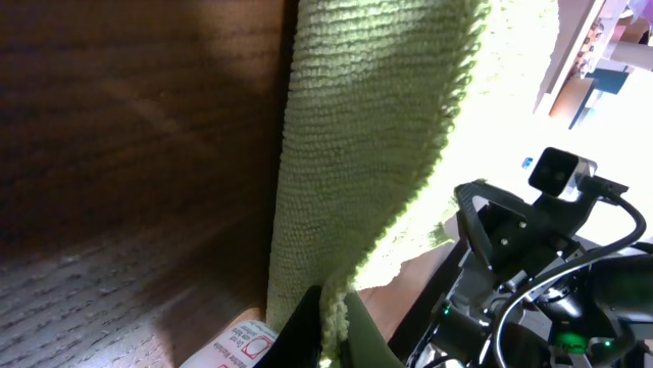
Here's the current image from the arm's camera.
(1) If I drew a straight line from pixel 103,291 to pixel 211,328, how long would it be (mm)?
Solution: About 42 millimetres apart.
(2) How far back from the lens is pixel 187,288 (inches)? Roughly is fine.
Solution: That's 3 inches.
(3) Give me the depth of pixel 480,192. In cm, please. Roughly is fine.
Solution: Around 27 centimetres.
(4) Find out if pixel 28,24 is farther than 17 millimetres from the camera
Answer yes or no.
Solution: Yes
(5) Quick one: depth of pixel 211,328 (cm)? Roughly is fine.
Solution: Looks like 10 centimetres.
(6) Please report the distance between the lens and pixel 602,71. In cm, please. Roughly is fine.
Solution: It's about 139 centimetres away.
